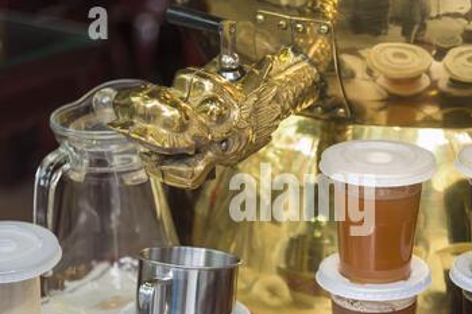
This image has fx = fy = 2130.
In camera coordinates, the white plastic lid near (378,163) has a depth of 1.79 meters.
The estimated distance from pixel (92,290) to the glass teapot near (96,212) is 0.07 meters.
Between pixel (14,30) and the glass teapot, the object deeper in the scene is pixel (14,30).
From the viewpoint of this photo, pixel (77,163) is 1.96 meters away.
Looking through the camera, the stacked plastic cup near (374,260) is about 1.80 meters away.
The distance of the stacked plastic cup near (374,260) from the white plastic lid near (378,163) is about 0.08 meters.
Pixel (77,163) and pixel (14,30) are 0.76 meters apart.
